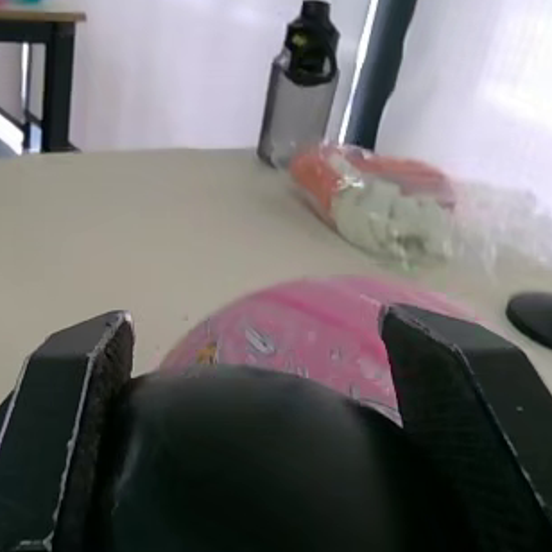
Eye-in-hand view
Input: How broad is the bottle at pixel <305, 72>? Tell me briefly.
Output: It measures about 8 centimetres.
